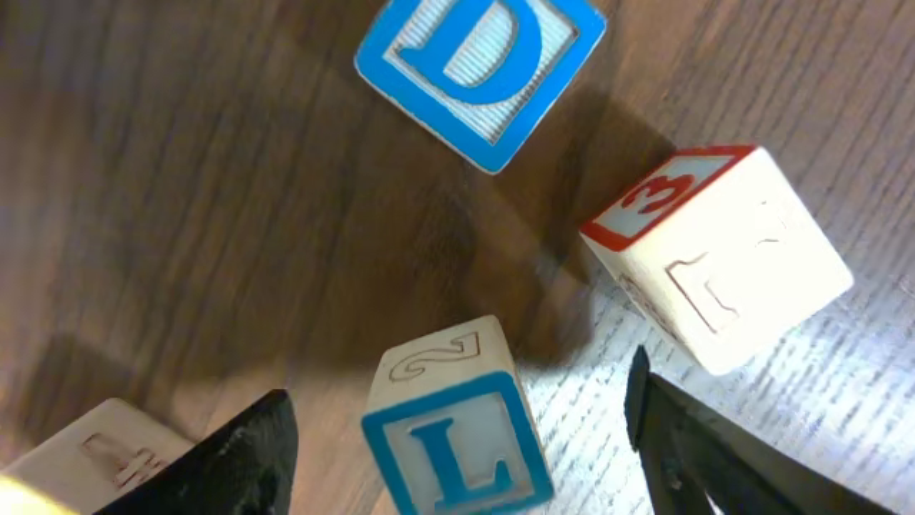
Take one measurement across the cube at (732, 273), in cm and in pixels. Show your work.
True span ≈ 4.0 cm
Edge pixels: (656, 169), (778, 337)
Span in the image = √((778 - 656)² + (337 - 169)²) = 208 px
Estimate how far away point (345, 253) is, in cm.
11.3
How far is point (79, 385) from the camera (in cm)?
12.0
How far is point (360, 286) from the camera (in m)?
0.114
